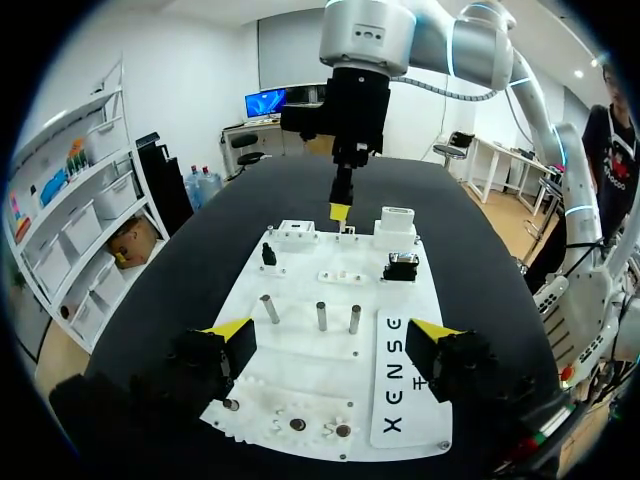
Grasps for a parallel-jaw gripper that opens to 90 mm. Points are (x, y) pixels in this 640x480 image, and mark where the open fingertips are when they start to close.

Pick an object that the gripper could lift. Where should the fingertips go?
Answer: [[365, 225], [423, 234]]

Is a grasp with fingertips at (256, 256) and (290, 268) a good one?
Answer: Yes

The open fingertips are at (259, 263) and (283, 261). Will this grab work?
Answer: Yes

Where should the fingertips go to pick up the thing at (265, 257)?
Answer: [[249, 264], [293, 262]]

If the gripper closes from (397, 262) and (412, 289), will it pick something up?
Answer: Yes

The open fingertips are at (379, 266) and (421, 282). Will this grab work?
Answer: Yes

